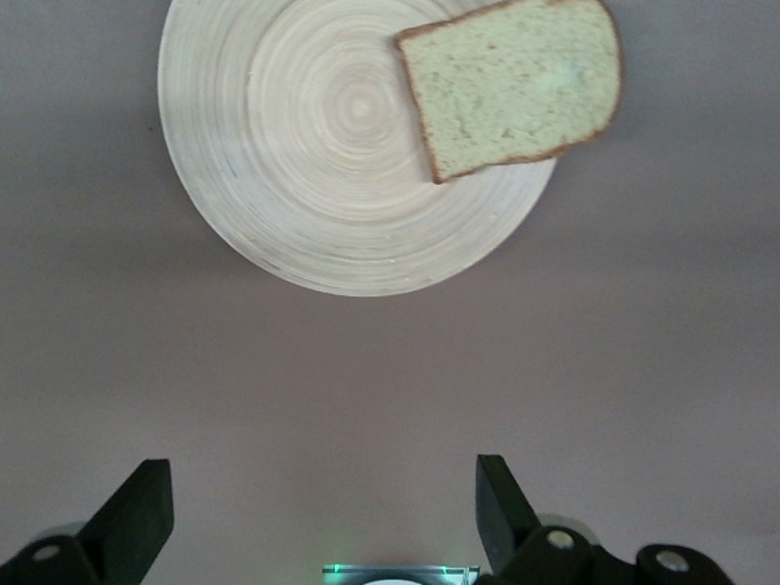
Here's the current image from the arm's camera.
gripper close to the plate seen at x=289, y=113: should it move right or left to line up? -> left
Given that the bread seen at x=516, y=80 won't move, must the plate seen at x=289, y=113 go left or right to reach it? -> right
